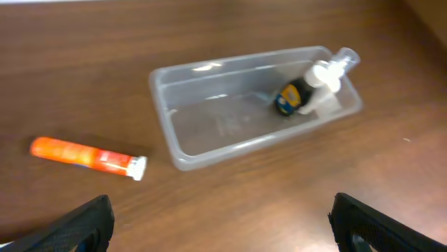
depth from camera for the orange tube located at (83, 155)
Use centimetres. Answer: About 30.1 centimetres.
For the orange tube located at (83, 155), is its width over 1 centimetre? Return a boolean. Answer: True
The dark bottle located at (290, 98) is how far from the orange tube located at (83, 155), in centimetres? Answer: Just about 33.5 centimetres.
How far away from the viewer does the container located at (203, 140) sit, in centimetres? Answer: About 38.1 centimetres.
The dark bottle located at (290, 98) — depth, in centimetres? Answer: Roughly 40.4 centimetres from the viewpoint.
